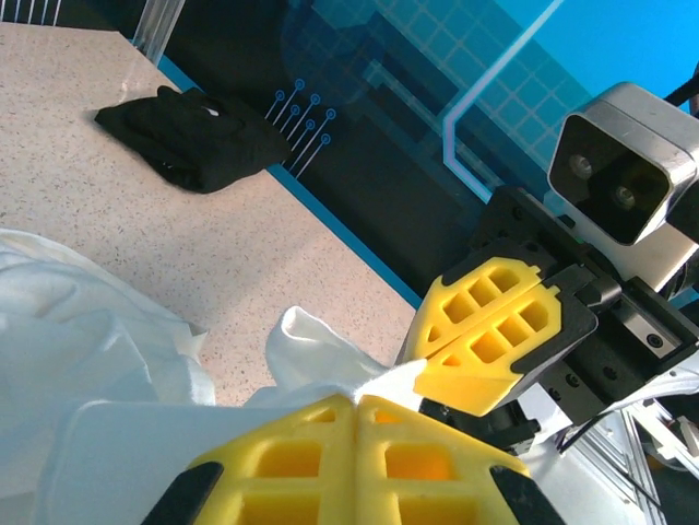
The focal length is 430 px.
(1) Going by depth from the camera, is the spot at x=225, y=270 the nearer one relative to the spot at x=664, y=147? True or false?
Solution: False.
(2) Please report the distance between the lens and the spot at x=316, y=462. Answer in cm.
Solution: 7
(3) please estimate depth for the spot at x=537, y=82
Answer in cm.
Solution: 59
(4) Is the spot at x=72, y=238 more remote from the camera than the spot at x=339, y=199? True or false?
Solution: False.
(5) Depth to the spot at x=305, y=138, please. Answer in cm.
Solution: 75
